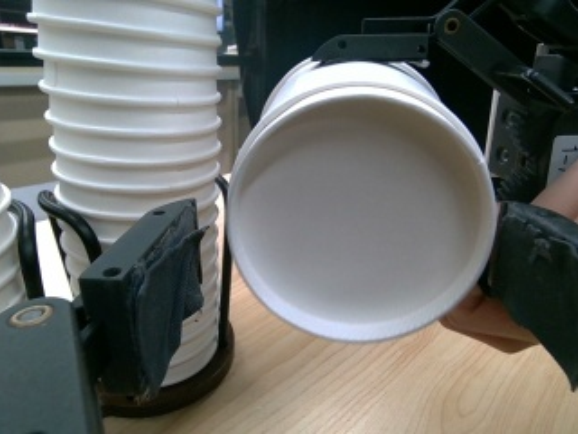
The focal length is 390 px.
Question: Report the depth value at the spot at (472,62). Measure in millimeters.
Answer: 128

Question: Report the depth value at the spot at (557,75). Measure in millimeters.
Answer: 131

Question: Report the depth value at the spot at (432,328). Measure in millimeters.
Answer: 321

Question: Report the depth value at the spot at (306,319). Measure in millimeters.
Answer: 101

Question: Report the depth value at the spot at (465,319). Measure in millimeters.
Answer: 131

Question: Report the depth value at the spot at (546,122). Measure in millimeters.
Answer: 129

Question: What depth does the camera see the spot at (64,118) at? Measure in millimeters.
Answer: 186

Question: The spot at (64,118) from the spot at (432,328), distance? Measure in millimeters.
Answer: 296

